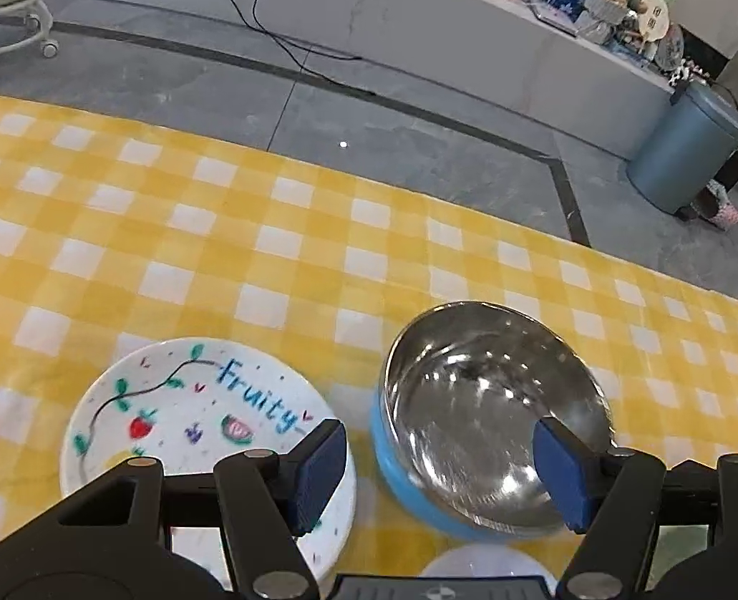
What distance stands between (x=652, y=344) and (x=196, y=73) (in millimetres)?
1169

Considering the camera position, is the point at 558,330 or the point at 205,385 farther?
the point at 558,330

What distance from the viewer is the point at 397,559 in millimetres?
250

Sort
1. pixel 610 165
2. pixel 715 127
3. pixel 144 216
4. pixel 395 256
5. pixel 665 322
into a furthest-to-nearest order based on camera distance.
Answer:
pixel 610 165
pixel 715 127
pixel 665 322
pixel 395 256
pixel 144 216

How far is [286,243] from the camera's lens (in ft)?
1.189

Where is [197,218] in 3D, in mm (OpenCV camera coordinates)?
(-118, -56, 353)

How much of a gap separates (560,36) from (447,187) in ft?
2.094

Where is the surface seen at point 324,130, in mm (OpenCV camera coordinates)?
(-107, -382, 1172)

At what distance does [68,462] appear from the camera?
0.217 meters

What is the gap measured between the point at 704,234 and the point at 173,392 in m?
1.732

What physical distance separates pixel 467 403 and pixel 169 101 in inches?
42.30

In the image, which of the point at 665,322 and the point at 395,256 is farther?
the point at 665,322

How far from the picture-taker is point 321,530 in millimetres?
240

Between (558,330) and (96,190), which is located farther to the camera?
(558,330)

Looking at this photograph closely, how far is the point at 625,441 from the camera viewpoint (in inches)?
13.43

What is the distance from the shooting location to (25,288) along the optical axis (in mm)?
276

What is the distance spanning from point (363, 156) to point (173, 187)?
0.834 m

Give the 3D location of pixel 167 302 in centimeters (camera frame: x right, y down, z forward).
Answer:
(-12.1, 0.1, 30.5)

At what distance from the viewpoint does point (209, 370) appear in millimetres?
277

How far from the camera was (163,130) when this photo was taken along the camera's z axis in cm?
39.7

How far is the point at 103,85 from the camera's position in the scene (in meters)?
1.048

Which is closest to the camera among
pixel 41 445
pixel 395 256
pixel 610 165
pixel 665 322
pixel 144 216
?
pixel 41 445

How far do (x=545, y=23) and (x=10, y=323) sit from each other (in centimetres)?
151.9
